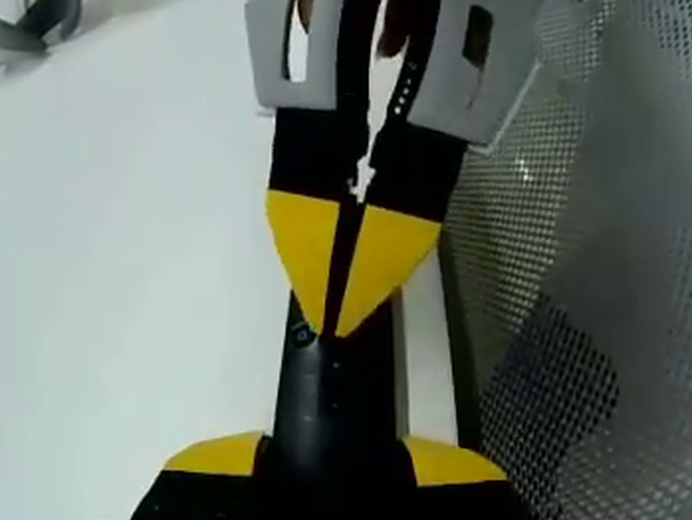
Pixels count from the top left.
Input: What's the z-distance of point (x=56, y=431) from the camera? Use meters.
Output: 0.129
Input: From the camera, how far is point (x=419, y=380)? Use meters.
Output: 0.155
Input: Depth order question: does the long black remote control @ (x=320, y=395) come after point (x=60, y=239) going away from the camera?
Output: No
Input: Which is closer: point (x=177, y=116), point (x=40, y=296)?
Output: point (x=40, y=296)
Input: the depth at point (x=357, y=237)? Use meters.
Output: 0.123
